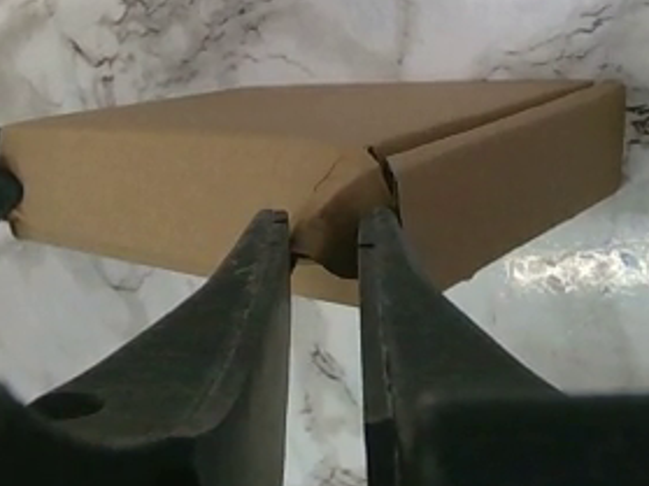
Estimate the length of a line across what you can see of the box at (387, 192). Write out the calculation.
Physical span ≈ 14.1 cm
Edges: (23, 202), (616, 187)
Span in the image = √((616 − 23)² + (202 − 187)²) = 593 px
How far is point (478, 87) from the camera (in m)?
0.22
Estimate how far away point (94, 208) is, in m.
0.20
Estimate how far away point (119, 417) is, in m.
0.07
